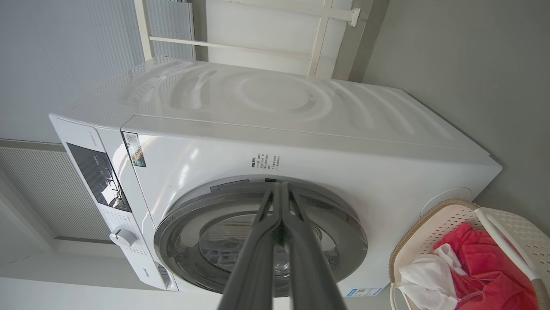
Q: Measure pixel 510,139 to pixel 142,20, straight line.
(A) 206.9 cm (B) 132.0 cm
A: B
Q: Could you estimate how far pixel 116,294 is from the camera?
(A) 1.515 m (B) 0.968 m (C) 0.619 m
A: A
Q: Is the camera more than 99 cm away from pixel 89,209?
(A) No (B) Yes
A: B
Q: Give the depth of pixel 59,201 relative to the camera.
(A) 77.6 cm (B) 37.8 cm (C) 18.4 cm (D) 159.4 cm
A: D
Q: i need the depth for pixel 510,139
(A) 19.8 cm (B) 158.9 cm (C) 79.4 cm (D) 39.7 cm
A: D
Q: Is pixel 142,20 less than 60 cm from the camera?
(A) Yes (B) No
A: B
